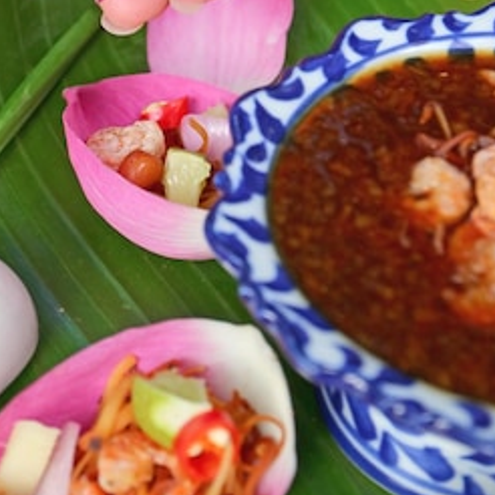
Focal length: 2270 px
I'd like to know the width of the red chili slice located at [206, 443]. About 1.3 cm.
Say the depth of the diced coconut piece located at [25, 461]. About 49.2 cm.
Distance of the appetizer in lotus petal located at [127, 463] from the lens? About 48.3 cm.
